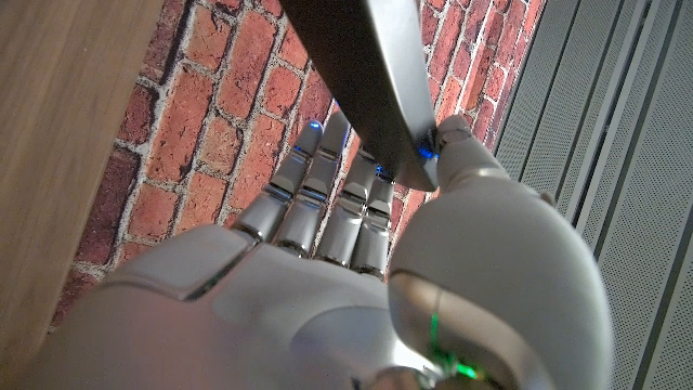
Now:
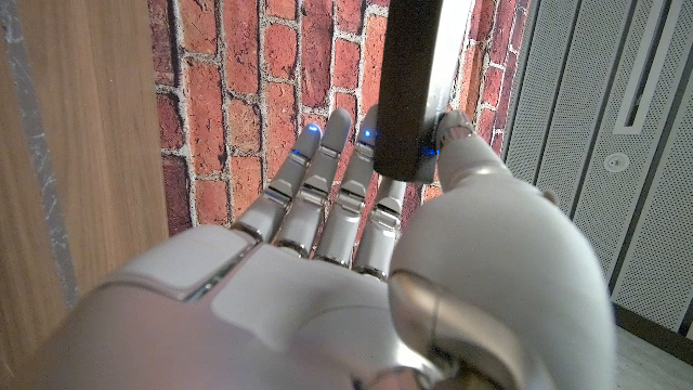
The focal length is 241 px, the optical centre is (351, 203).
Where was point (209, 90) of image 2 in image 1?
[196, 100]
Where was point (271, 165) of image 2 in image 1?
[236, 192]
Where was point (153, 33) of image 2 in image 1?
[157, 29]
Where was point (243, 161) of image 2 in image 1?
[206, 180]
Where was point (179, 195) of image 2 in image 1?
[115, 194]
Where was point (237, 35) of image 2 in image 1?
[244, 63]
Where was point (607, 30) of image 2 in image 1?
[550, 171]
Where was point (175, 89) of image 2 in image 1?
[159, 86]
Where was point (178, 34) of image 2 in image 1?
[183, 40]
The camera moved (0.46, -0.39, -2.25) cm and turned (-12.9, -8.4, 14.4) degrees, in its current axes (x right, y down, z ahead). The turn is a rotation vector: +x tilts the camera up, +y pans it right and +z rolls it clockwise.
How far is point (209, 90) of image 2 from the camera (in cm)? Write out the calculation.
In image 1: (196, 100)
Lens distortion: small, but non-square pixels can throw off triangulation
Depth by eye ~ 44.9 cm
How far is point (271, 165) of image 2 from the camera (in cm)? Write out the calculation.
In image 1: (236, 192)
Lens distortion: small
With the camera's turn undone = (236, 192) rotated by (12.9, 8.4, -14.4) degrees = (269, 163)
Disparity in x = 269 - 271 = -2 px, too small to triangulate
Depth by eye ~ 51.4 cm
